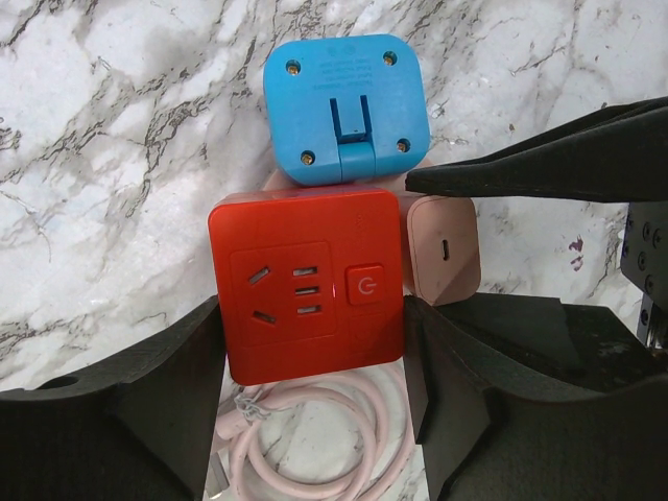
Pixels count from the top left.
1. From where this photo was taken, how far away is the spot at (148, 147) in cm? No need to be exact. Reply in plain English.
The spot at (148, 147) appears at a camera distance of 19 centimetres.
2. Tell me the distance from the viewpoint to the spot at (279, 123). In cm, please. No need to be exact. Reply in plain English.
In this image, the depth of the spot at (279, 123) is roughly 16 centimetres.
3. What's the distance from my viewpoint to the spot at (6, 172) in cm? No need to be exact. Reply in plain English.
In this image, the depth of the spot at (6, 172) is roughly 18 centimetres.
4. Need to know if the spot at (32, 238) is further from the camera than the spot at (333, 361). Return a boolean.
true
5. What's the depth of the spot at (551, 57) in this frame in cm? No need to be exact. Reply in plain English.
The spot at (551, 57) sits 22 centimetres from the camera.
